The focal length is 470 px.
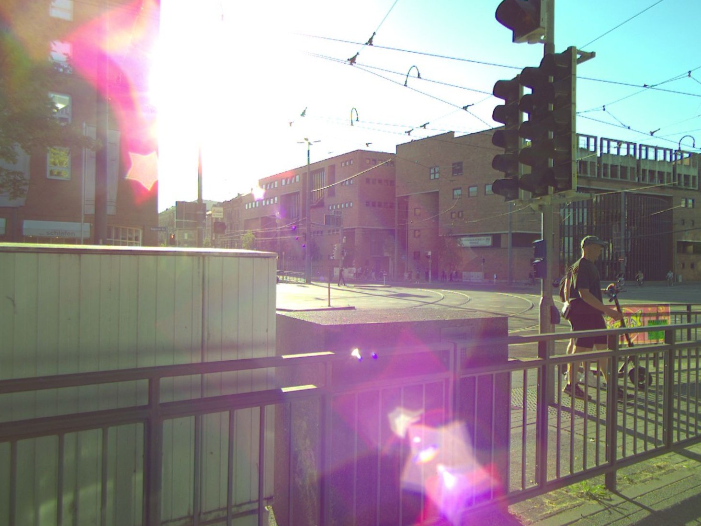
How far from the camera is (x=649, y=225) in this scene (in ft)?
234

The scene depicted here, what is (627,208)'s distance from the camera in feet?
227

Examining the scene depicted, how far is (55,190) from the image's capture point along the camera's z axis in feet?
78.7

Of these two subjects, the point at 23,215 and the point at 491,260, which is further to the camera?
the point at 491,260

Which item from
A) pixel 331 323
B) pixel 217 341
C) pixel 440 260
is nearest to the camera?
pixel 217 341

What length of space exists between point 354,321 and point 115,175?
15245 millimetres

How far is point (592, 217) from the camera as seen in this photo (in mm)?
67625

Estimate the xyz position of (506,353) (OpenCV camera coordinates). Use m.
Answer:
(2.81, 1.58, 8.82)

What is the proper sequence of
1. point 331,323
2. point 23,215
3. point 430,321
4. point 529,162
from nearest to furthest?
point 529,162 < point 331,323 < point 430,321 < point 23,215

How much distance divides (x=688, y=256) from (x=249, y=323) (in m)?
88.8

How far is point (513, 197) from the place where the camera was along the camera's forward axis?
5487 millimetres

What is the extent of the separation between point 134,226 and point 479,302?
820 inches

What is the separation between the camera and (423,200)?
7465 cm

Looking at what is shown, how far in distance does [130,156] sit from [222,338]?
67.0ft

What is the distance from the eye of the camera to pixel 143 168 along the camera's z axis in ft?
86.7

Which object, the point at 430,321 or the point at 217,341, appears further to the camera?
the point at 430,321

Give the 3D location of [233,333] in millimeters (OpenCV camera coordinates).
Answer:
(-2694, 1557, 10665)

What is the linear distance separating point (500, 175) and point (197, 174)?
1148 inches

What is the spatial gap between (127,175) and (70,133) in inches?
558

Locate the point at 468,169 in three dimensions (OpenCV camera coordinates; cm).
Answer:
(1659, -1278, 6848)

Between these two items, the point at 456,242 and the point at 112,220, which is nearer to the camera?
the point at 112,220

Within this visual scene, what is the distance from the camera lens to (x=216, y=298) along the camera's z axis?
23.2 metres

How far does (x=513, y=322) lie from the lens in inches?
529
